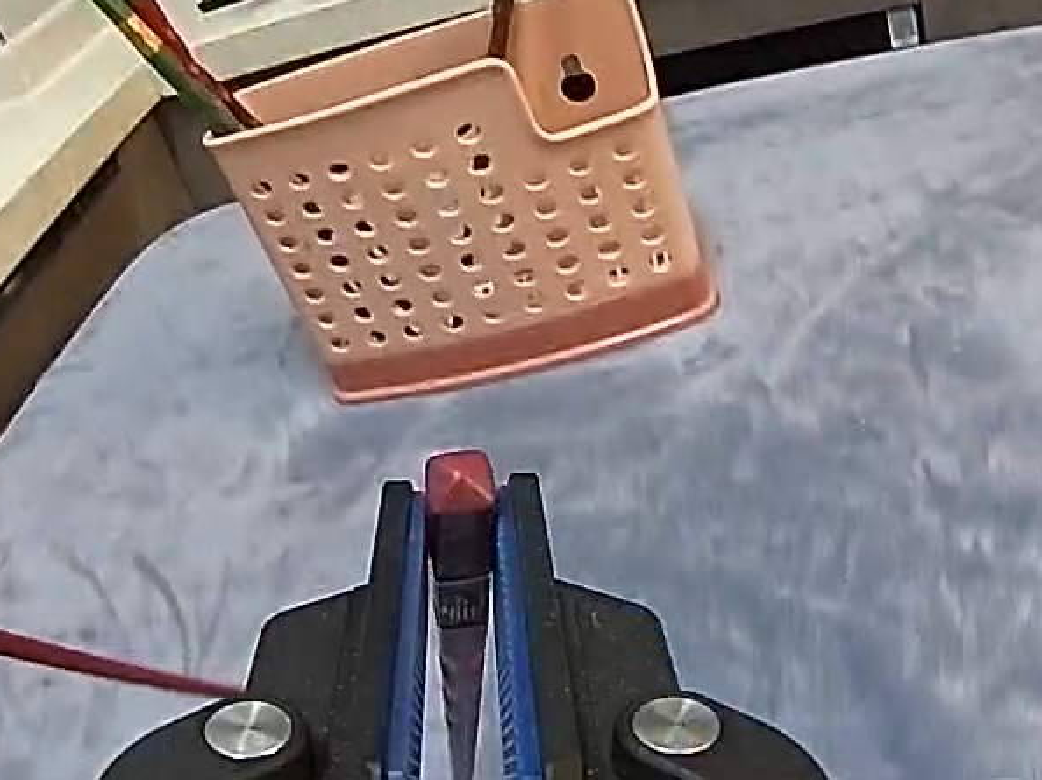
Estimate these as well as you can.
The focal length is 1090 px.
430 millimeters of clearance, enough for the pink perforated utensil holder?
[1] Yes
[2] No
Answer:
[1] Yes
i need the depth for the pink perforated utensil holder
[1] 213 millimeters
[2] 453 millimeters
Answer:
[2] 453 millimeters
